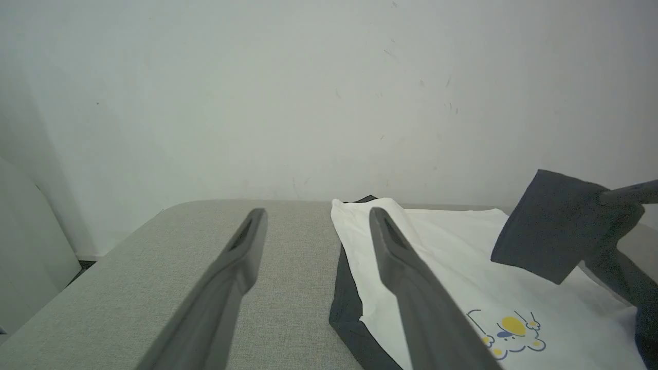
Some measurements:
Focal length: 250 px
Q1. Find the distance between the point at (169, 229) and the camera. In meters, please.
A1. approx. 0.467 m

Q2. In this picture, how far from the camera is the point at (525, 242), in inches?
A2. approx. 9.2 in

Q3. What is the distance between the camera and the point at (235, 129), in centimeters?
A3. approx. 68.0 cm

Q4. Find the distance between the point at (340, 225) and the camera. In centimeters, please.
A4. approx. 44.9 cm

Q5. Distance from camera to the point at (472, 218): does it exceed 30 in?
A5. nope

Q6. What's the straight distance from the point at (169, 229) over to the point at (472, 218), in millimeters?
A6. approx. 561 mm

